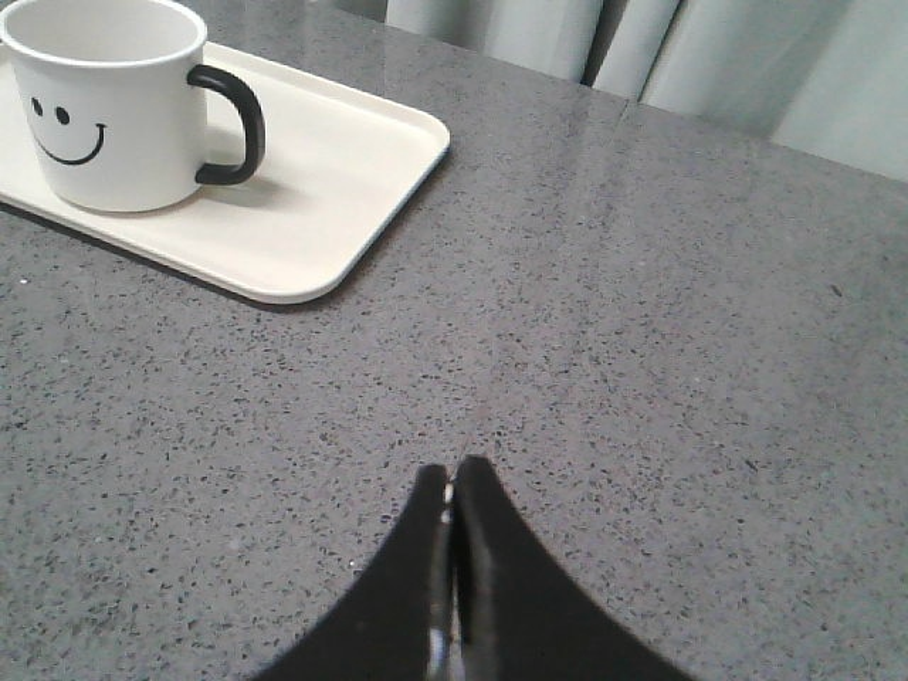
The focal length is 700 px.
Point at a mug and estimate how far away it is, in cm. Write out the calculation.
Pixel: (111, 74)
Opposite edges: (28, 123), (211, 65)
Span in the image = sqrt((211 - 28)**2 + (123 - 65)**2) = 192 px
Physical span ~ 9.4 cm
Distance from the camera = focal length * physical span / span in the image = 700 * 9.4 / 192 = 34.3 cm
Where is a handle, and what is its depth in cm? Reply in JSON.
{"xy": [216, 78], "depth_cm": 35.1}
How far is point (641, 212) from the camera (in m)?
0.465
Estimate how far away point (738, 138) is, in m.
0.567
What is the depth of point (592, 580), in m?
0.267
